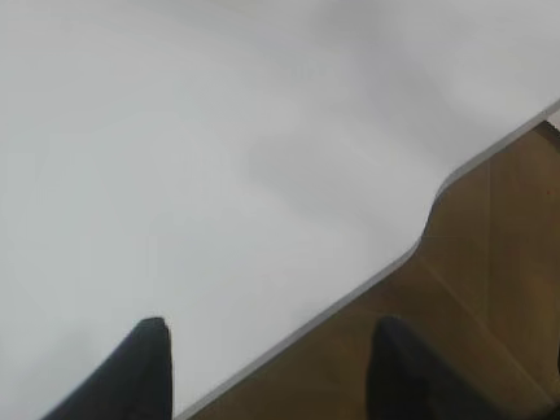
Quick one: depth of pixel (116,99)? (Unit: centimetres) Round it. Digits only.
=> 45
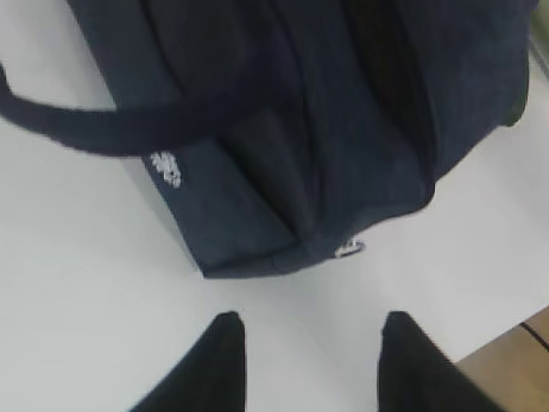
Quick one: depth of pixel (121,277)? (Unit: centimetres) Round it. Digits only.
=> 33
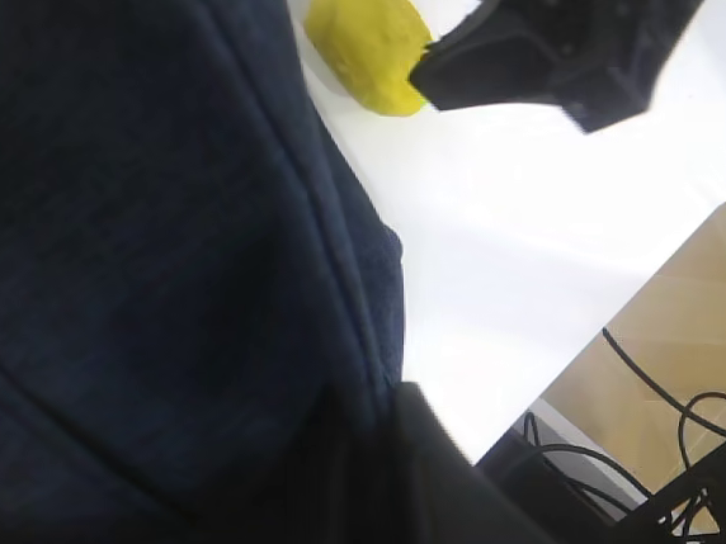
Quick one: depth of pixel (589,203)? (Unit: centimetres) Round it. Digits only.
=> 38
